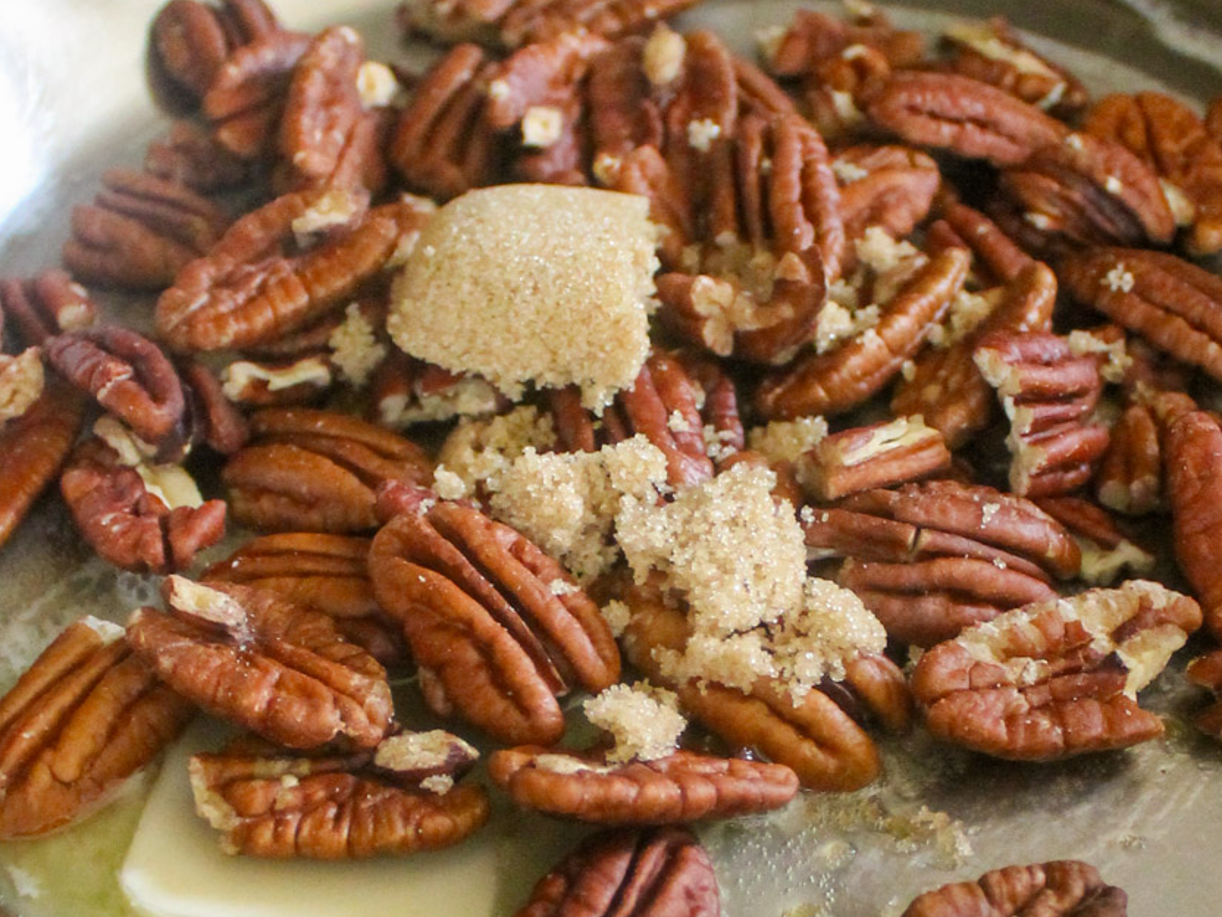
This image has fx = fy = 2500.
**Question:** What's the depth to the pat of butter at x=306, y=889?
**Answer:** Roughly 27.8 centimeters

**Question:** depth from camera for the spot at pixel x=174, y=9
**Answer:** Roughly 35.9 centimeters

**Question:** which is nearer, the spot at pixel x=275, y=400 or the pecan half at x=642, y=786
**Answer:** The pecan half at x=642, y=786

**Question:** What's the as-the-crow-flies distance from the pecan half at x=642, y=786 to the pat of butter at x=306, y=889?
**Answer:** Roughly 4.0 centimeters

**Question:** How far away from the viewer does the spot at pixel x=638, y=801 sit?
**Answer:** Roughly 26.9 centimeters

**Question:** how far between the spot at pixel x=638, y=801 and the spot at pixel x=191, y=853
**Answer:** Roughly 5.2 centimeters

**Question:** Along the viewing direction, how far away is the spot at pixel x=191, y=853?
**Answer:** Roughly 28.1 centimeters

